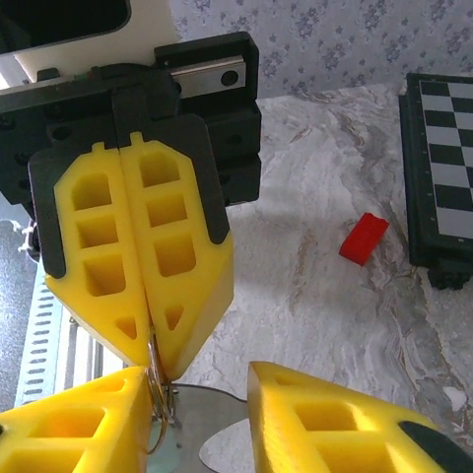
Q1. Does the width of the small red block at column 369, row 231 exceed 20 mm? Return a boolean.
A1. True

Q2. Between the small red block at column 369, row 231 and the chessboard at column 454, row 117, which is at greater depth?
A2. chessboard

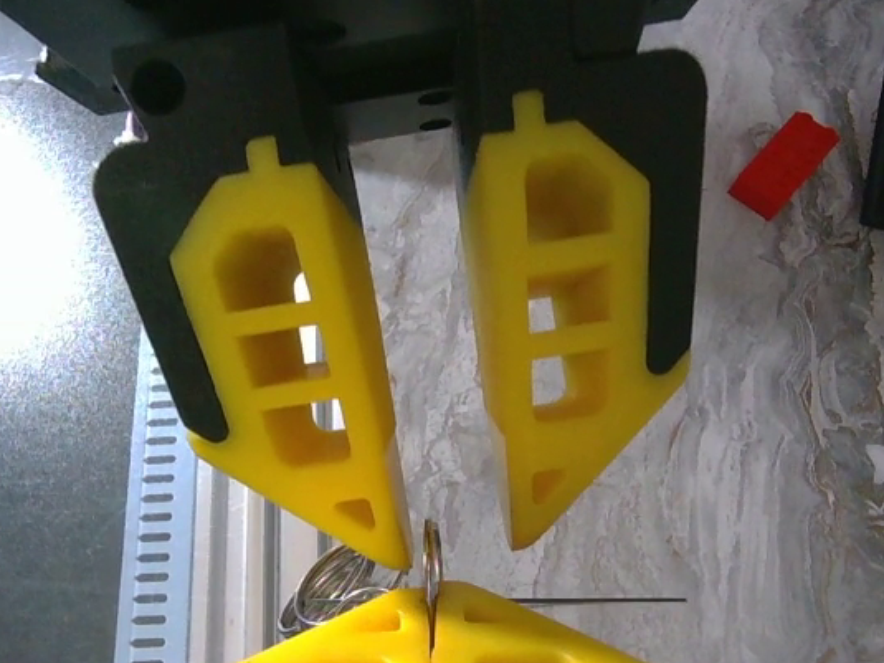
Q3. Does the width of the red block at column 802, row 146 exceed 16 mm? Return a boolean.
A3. True

